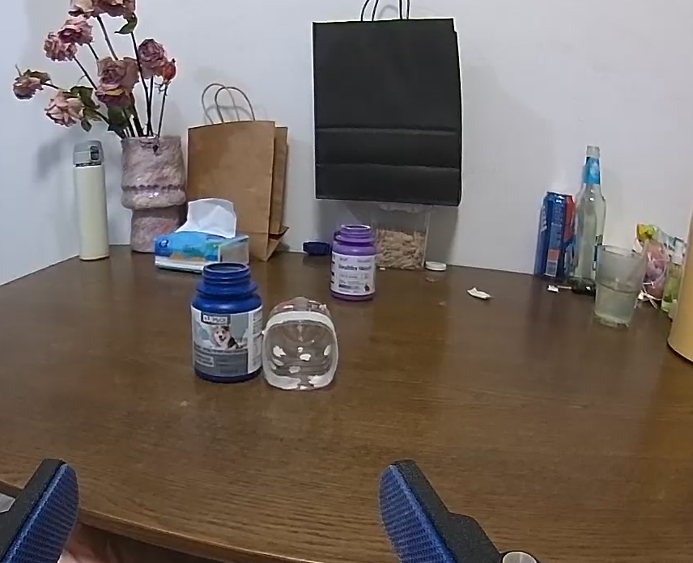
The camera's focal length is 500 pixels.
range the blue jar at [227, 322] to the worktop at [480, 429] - 22.8 centimeters
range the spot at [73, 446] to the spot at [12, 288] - 51.8 centimeters
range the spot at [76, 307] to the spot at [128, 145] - 42.5 centimeters
